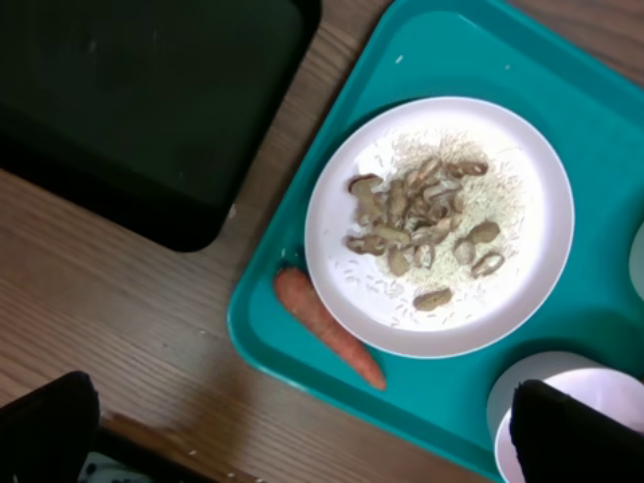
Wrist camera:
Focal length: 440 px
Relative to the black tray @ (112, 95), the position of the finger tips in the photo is lower.
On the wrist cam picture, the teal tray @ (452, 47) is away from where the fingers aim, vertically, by 6.2 centimeters up.
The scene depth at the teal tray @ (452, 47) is 28.8 centimeters.
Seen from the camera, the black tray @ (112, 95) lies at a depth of 29.5 centimeters.
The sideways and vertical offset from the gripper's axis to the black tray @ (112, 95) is 13.2 centimeters left and 3.2 centimeters up.
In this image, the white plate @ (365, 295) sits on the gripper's right.
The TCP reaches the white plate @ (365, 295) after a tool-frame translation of 4.5 centimeters right, 10.7 centimeters down and 20.5 centimeters forward.
